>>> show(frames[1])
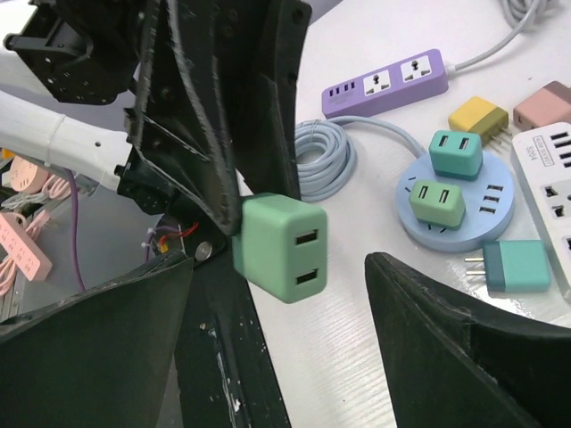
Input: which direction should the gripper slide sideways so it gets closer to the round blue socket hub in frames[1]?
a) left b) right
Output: b
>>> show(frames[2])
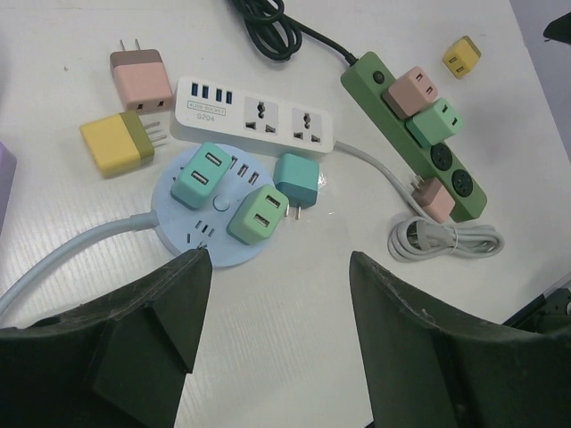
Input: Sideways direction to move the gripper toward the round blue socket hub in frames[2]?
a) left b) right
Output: a
